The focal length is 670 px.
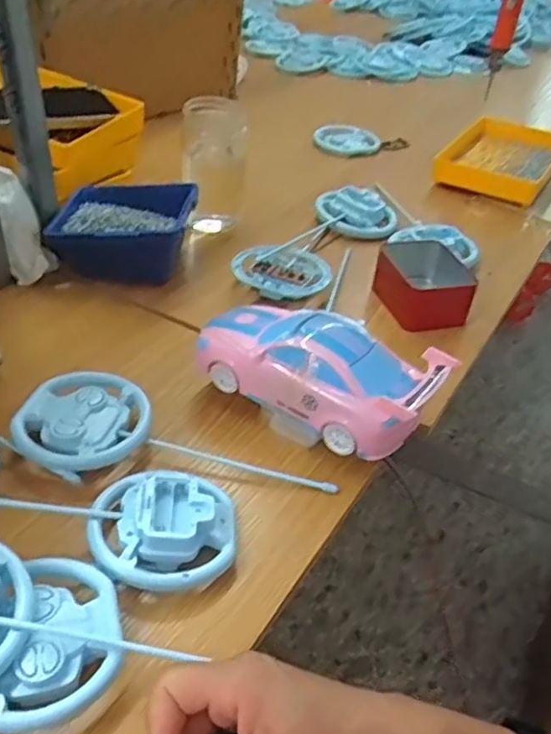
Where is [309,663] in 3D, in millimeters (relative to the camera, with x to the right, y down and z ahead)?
(61, 525, 1145)

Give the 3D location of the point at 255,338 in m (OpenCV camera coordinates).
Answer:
(-0.016, -0.021, 0.521)

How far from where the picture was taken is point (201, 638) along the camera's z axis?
0.410 meters

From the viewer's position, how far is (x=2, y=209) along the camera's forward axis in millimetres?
663

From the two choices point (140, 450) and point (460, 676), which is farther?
point (460, 676)

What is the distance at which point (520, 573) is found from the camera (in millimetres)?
1313

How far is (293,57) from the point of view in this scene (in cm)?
121.5

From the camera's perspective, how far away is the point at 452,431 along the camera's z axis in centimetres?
156.0

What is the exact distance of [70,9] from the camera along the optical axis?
0.875m

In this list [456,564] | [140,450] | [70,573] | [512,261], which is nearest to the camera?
[70,573]

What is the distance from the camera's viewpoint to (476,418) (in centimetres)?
159.0

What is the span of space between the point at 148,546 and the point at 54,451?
0.118m

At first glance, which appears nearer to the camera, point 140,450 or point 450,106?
point 140,450

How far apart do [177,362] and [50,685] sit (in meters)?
0.322

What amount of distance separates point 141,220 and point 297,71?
600 mm

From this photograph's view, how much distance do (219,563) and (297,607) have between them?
86.6 cm

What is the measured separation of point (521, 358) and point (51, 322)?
135.5cm

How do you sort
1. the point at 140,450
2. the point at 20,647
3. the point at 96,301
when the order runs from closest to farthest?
the point at 20,647 → the point at 140,450 → the point at 96,301

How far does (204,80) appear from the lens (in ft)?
3.517

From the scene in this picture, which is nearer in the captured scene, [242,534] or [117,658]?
[117,658]

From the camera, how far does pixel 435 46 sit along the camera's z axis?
1232mm

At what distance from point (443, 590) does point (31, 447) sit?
1014 millimetres

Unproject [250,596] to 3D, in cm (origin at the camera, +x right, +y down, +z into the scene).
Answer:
(-1.7, 15.5, 44.2)
